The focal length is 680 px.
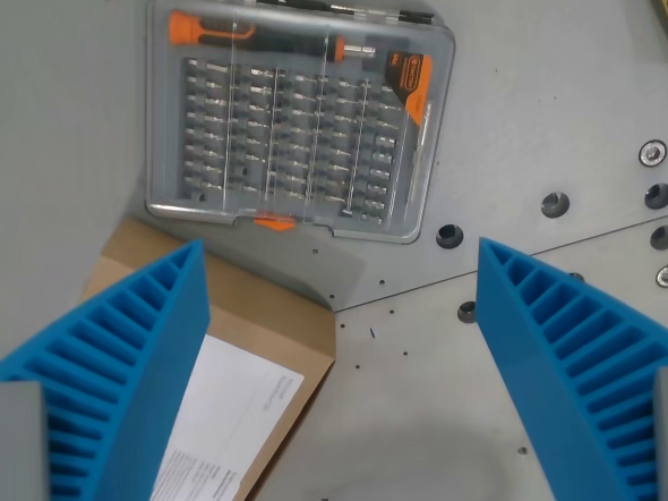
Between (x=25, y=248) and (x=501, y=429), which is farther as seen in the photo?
(x=501, y=429)

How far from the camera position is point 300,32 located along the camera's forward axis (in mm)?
383

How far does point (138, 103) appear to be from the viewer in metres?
0.418

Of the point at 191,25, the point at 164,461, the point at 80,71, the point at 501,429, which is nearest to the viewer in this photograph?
the point at 191,25

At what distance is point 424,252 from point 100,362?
366mm

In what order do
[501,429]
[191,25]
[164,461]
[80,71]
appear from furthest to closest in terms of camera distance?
[501,429]
[164,461]
[80,71]
[191,25]

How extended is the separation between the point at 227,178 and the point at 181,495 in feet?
0.714

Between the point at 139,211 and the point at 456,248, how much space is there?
0.211 m

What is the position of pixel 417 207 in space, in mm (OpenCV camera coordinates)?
(52, -26, 423)

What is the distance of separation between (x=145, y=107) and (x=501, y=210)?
0.233m

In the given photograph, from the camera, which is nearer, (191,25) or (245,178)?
(191,25)

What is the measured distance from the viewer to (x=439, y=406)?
1.686ft

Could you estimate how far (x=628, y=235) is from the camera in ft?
1.501

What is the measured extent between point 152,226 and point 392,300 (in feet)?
0.556

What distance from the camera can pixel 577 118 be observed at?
0.424 metres

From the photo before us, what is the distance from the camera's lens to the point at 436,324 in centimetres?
48.4

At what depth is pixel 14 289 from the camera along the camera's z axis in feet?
1.531

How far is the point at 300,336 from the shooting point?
1.396ft

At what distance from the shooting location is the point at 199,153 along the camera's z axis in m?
0.414

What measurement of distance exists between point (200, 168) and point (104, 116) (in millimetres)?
67

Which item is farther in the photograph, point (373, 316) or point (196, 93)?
point (373, 316)

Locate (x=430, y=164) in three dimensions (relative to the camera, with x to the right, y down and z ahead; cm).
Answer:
(5.8, -5.1, 41.1)

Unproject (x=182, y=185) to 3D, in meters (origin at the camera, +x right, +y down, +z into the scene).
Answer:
(-0.093, -0.040, 0.422)
